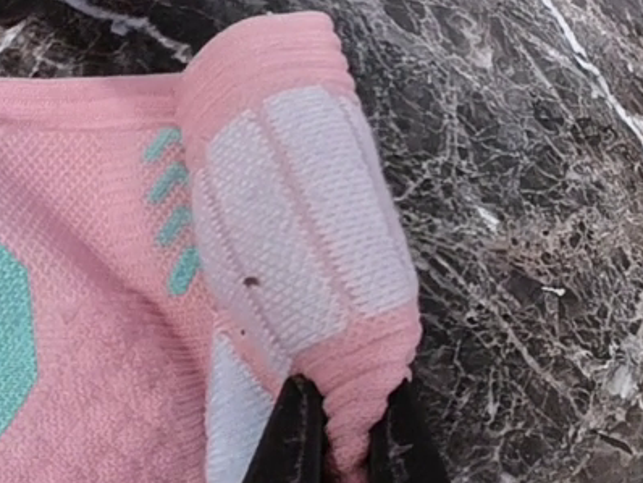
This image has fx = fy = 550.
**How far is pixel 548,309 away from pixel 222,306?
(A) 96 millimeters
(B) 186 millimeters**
(A) 96 millimeters

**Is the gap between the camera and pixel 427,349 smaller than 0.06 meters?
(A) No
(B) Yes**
(A) No

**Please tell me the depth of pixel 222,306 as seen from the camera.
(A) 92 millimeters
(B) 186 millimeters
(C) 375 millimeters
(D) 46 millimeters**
(A) 92 millimeters

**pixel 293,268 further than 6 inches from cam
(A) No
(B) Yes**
(A) No

